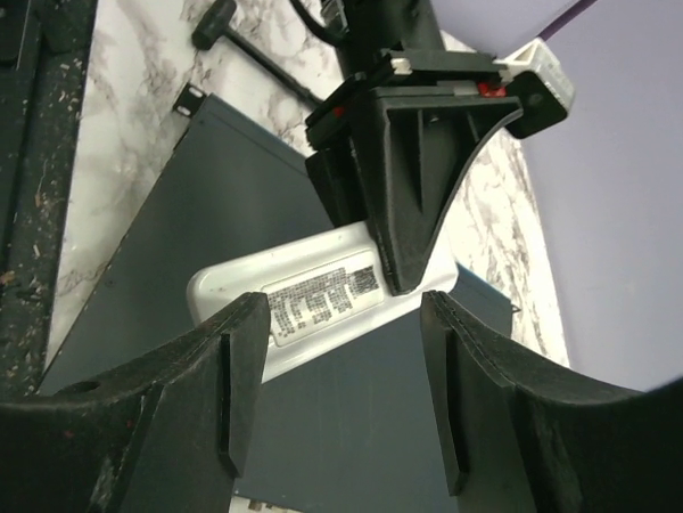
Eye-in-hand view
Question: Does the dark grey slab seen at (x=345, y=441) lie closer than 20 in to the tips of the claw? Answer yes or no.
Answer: yes

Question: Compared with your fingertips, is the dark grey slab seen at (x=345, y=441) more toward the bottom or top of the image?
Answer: bottom

